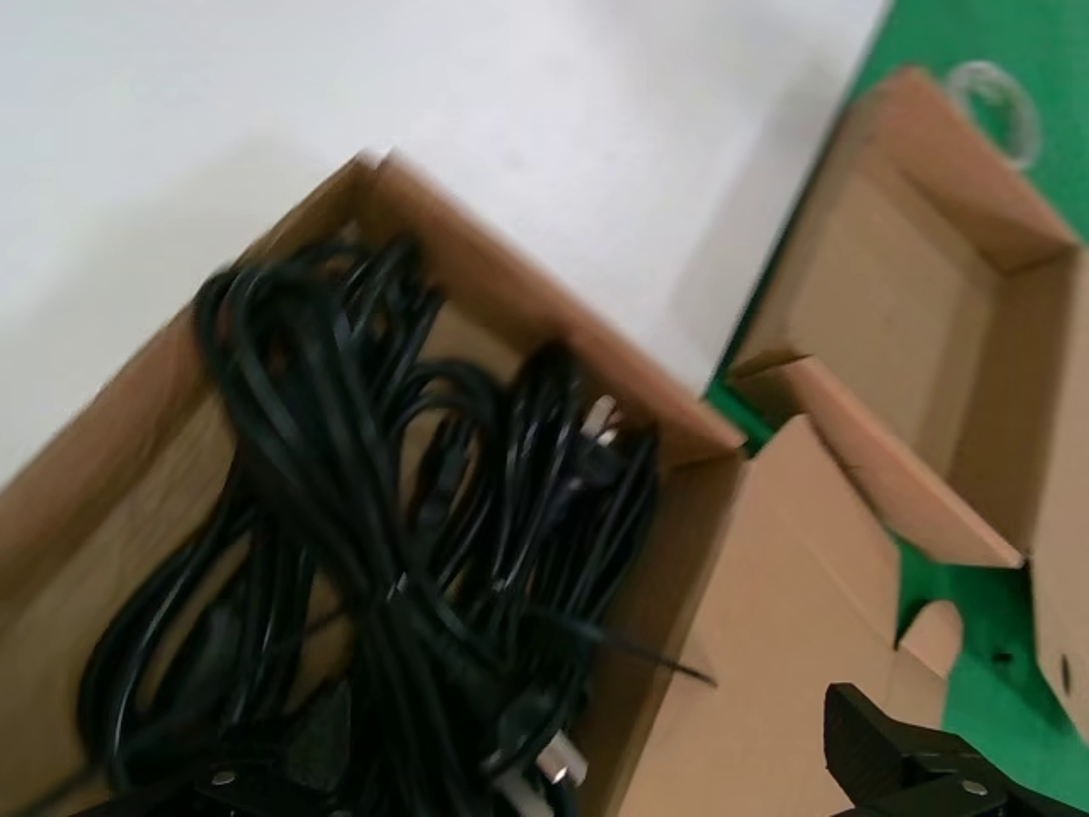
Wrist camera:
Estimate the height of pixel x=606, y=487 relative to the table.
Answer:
3.7 centimeters
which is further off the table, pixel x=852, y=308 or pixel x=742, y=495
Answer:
Pixel x=742, y=495
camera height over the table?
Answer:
26.4 centimeters
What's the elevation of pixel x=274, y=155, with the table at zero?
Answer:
0.0 centimeters
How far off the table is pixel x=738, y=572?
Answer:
4.8 centimeters
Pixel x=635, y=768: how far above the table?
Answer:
5.1 centimeters
